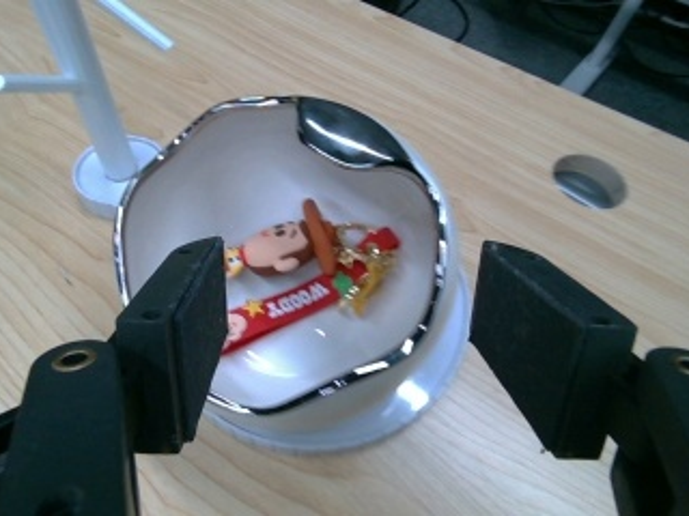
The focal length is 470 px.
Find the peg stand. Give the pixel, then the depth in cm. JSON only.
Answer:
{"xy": [76, 82], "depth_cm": 21.9}

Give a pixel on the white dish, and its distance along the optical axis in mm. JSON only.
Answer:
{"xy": [179, 170], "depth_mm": 203}

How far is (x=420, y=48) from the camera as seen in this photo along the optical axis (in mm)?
400

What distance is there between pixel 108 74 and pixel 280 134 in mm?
228

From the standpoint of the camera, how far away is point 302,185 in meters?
0.237

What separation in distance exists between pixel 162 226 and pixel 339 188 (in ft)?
0.286

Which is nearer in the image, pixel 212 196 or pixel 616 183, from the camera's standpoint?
pixel 212 196

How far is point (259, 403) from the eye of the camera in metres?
0.195

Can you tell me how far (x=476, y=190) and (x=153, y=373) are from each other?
0.927ft

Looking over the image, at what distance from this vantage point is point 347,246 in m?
0.229

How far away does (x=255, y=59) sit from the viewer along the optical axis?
37.6 cm

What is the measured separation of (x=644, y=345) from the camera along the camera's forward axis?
26.7cm

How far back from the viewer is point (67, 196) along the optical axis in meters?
0.286

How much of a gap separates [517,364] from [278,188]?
172 millimetres

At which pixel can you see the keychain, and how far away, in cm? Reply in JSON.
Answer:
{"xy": [285, 248], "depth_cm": 22.3}

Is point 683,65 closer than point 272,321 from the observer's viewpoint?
No

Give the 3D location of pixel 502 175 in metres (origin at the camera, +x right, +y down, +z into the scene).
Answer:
(0.107, -0.057, 0.328)

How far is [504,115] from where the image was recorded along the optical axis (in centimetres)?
36.2

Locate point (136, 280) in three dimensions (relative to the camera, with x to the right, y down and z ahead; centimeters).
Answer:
(-8.4, 0.9, 18.3)

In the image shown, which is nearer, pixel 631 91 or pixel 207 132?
pixel 207 132
